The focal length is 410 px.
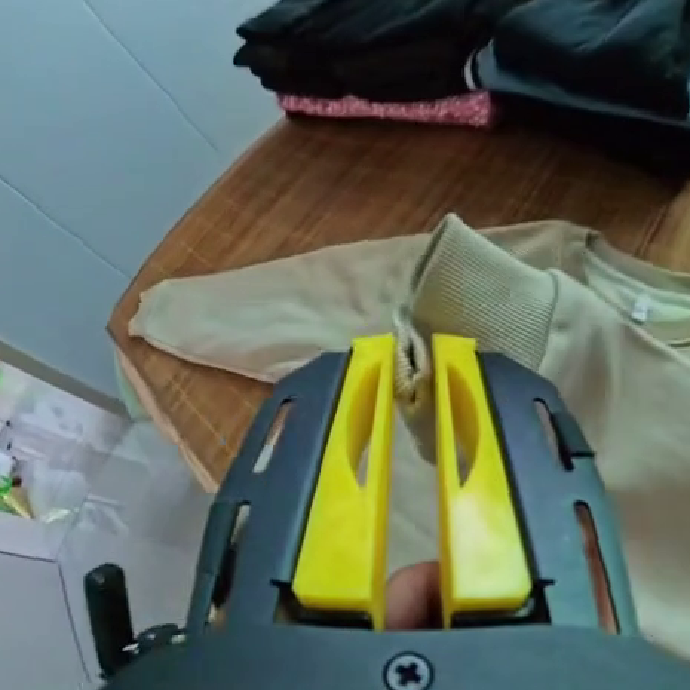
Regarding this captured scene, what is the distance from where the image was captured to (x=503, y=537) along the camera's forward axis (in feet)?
0.20

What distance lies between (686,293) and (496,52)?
1.137ft

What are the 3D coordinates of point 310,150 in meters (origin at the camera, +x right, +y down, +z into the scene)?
(-0.067, -0.335, 0.682)

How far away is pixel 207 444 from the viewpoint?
484mm

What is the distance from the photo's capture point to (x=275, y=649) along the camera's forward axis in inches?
1.87

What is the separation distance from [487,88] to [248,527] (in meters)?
0.55

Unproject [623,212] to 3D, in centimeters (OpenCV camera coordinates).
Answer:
(29.3, -14.7, 36.6)

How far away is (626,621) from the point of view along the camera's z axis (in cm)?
4.7

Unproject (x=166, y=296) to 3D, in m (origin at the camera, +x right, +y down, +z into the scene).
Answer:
(-0.293, -0.080, 0.655)

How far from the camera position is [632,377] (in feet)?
0.94

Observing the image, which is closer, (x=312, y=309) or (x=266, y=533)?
(x=266, y=533)

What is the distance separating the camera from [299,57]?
22.91 inches

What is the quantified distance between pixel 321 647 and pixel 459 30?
1.886ft

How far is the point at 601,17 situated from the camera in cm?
31.3

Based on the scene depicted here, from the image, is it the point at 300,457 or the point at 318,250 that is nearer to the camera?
the point at 300,457

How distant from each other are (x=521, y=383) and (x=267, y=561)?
67 millimetres

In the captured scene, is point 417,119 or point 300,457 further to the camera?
point 417,119

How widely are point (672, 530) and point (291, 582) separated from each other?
304 mm

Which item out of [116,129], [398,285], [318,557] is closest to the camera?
[318,557]

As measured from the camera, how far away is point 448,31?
42.0 centimetres

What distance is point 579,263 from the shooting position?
35.3cm

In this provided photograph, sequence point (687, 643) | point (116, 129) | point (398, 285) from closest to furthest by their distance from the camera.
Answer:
point (687, 643), point (398, 285), point (116, 129)

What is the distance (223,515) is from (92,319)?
1331 mm
